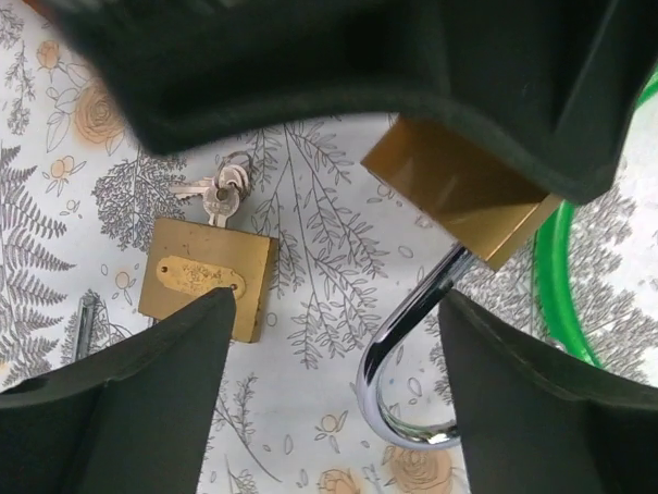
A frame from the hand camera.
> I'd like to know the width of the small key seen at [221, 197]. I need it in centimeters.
My estimate is 1.8 centimeters.
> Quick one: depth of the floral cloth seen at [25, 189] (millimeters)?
It's 278 millimeters away.
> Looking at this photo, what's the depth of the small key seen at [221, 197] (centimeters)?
Approximately 23.2 centimeters.
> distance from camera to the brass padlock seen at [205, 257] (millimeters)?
It's about 220 millimeters away.
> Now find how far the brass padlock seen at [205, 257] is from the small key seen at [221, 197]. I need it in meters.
The distance is about 0.032 meters.
